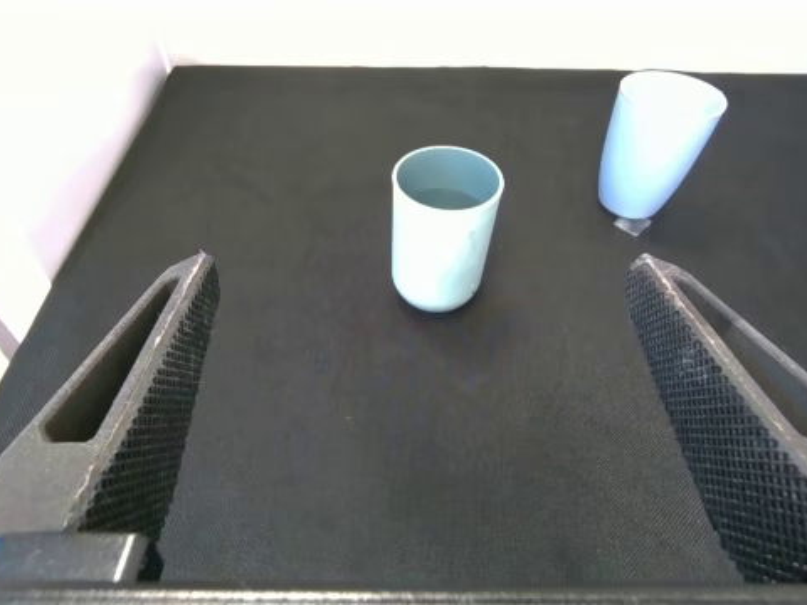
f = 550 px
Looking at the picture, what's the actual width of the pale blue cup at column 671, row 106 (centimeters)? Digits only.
6.7
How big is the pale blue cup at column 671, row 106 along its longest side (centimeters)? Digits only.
11.7
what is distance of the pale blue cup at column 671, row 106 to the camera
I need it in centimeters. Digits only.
43.5
